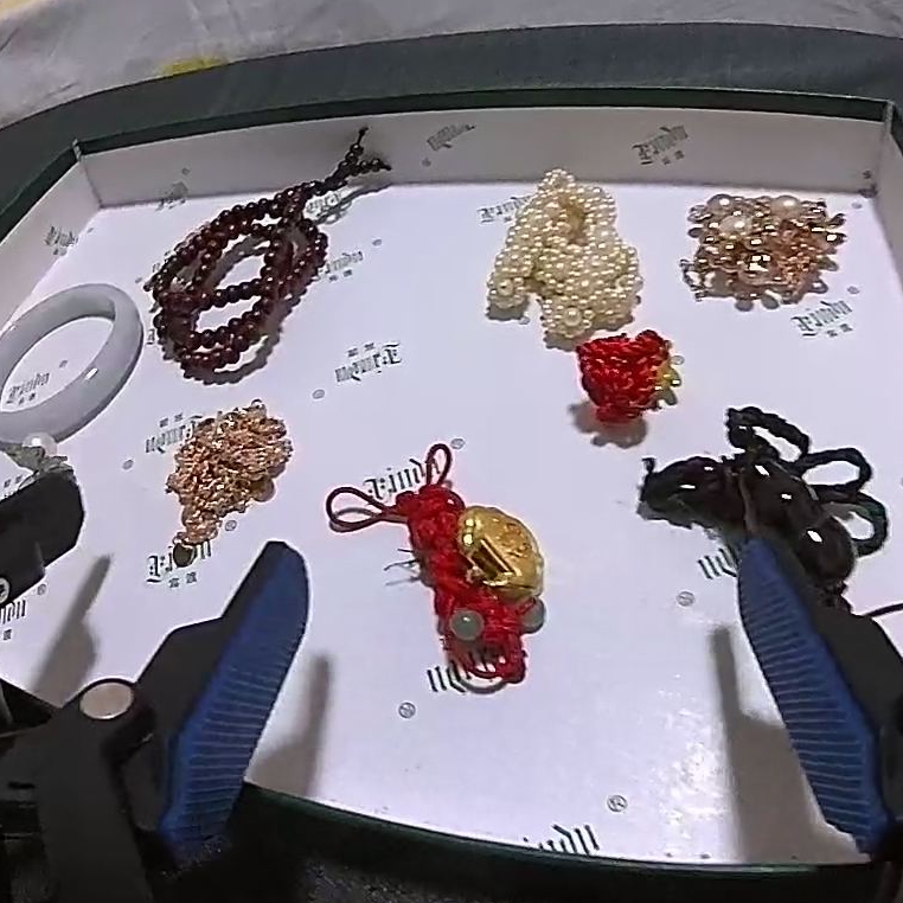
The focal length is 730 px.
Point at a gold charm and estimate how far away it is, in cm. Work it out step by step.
Pixel: (498, 548)
Edge pixels: (458, 533), (542, 571)
Apparent span = √((542 − 458)² + (571 − 533)²) = 92 px
True span ≈ 1.8 cm
Distance from the camera = focal length × true span / apparent span = 730 × 1.8 / 92 = 14.3 cm
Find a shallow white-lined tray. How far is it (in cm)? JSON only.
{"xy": [642, 741], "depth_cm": 11.9}
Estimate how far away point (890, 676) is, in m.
0.076
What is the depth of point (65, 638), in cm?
14.3
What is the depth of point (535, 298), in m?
0.205
